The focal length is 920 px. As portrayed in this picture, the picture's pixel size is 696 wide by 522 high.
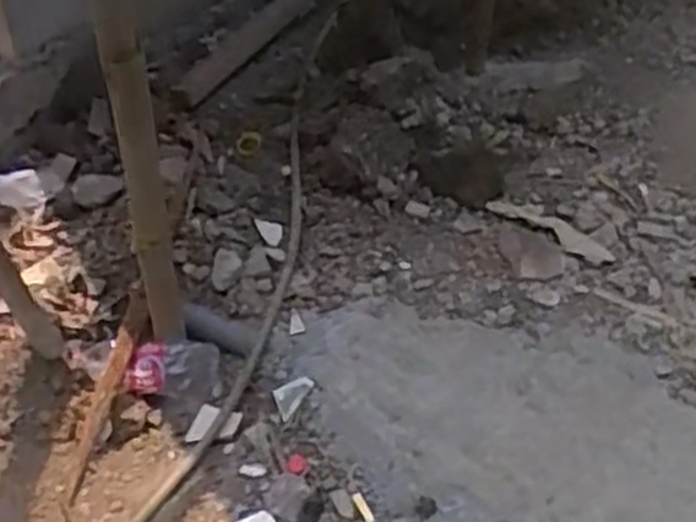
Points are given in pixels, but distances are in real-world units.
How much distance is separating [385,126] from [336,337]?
59.0cm

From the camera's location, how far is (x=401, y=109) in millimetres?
2108

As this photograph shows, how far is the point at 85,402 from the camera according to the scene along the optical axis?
5.273 feet

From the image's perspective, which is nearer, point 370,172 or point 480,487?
point 480,487

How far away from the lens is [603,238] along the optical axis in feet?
6.641

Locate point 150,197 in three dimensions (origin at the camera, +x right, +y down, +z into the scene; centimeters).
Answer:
(-39.6, -12.6, 182.5)

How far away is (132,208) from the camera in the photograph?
5.896ft

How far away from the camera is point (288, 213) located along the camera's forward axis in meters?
1.890

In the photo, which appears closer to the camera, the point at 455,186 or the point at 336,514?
the point at 336,514

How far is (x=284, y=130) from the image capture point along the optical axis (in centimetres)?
202.2

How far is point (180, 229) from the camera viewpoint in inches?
70.15

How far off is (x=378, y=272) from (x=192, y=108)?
0.542m

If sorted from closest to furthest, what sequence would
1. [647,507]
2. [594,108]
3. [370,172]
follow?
[647,507] → [370,172] → [594,108]

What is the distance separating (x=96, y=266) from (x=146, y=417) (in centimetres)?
32.0

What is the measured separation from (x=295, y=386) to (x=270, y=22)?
3.536 ft

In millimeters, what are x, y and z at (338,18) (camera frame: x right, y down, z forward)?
(-22, -580, 2196)

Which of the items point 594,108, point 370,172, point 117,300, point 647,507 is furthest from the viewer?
point 594,108

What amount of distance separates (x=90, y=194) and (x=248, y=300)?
1.270 ft

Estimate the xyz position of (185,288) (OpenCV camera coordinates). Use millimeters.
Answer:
(-310, 53, 1745)

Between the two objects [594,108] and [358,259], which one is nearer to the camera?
[358,259]

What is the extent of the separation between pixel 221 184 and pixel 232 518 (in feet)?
2.364

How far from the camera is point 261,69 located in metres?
2.172

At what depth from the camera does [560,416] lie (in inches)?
61.28
